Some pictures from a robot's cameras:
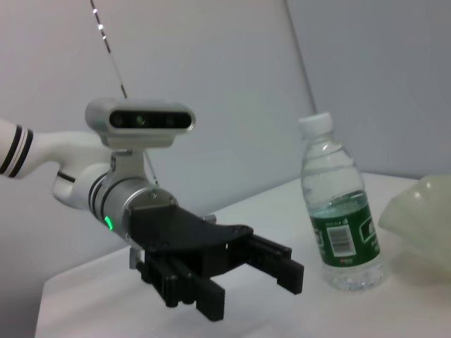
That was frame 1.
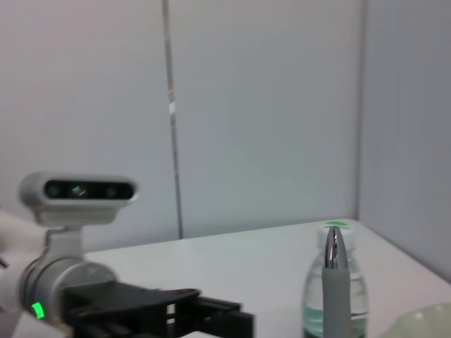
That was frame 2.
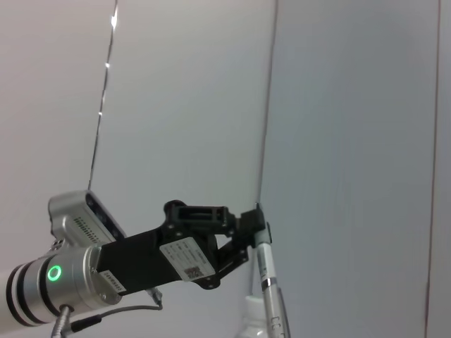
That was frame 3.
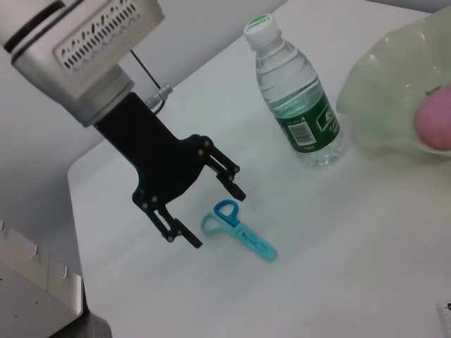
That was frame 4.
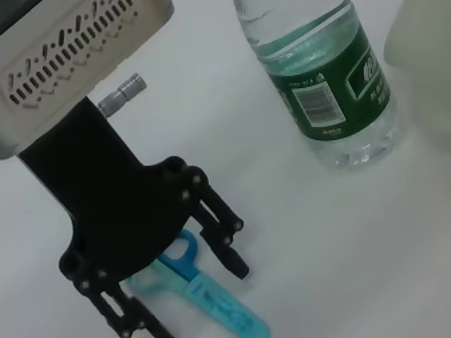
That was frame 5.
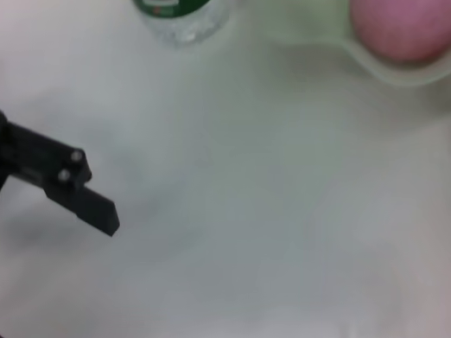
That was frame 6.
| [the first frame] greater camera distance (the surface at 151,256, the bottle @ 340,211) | The bottle @ 340,211 |
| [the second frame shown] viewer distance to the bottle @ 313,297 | 387 mm |
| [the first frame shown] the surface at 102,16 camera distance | 759 mm |
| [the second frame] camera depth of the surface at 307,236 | 789 mm |
